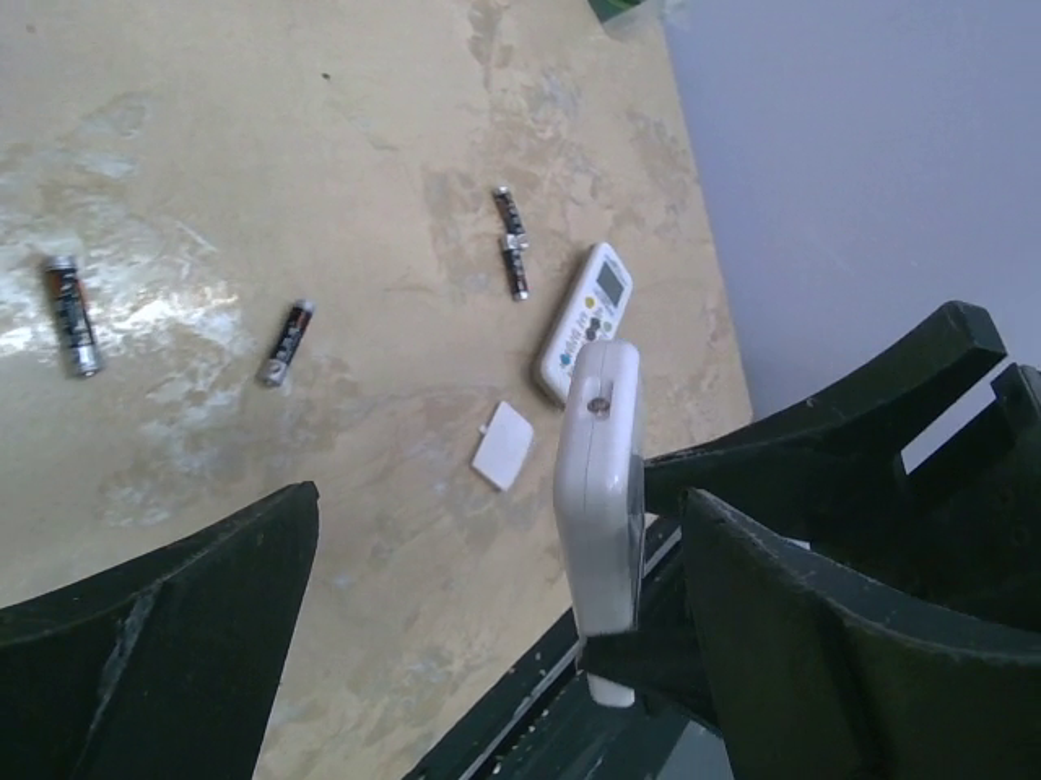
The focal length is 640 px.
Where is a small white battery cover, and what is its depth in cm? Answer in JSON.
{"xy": [508, 439], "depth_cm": 39.9}
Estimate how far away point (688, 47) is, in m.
0.662
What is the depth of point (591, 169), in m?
0.505
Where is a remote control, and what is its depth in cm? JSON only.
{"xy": [591, 316], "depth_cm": 44.5}
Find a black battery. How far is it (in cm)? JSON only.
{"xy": [59, 268], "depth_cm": 22.3}
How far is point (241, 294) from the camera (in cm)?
28.1
